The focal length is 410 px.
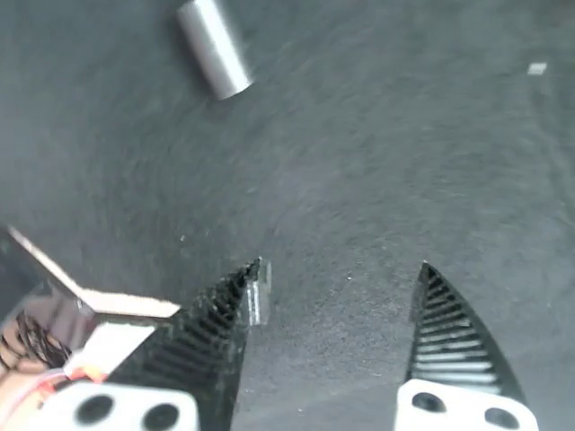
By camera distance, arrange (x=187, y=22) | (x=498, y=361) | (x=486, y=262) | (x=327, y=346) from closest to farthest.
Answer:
(x=498, y=361), (x=187, y=22), (x=486, y=262), (x=327, y=346)

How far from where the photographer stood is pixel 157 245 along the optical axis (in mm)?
224

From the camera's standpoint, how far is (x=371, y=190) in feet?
0.65

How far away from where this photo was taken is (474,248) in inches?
8.36

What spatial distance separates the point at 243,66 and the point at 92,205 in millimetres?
109

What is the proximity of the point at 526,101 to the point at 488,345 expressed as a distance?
0.415 ft

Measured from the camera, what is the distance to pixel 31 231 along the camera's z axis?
22.4cm

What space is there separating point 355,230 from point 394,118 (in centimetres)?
6.0

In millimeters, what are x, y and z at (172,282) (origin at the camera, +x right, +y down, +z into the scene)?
(-65, 42, 237)

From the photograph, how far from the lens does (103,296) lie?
24.7 cm

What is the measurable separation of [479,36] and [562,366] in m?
0.21

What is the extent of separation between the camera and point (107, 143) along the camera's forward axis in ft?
0.64

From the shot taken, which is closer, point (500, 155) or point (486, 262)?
point (500, 155)

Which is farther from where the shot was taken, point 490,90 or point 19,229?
point 19,229

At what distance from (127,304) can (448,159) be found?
0.651 feet

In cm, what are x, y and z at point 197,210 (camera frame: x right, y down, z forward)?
(-4.5, 0.0, 21.1)

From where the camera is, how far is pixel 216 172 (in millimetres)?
200

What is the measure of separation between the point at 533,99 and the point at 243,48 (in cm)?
12.4

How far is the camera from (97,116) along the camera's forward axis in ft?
0.62

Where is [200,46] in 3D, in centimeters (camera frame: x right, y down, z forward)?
(-3.5, -6.8, 16.9)

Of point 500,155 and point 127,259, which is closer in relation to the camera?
point 500,155

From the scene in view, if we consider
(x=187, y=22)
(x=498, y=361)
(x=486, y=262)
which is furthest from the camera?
(x=486, y=262)

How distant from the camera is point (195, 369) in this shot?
88mm
